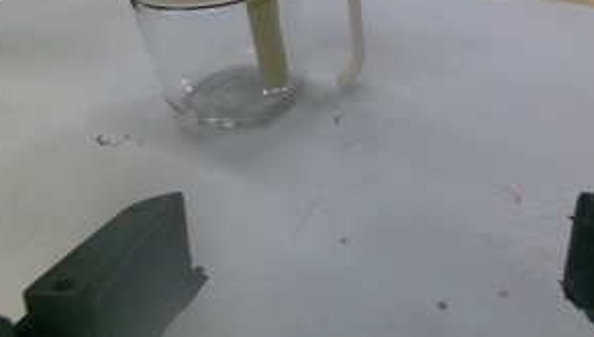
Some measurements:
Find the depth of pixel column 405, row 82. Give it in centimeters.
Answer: 26.7 cm
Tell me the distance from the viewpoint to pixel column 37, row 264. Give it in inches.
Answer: 7.4 in
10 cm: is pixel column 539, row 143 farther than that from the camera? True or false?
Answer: true
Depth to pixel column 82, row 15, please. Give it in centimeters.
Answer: 42.1 cm
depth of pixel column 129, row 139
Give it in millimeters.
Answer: 252 mm
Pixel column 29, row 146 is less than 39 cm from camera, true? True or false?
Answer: true
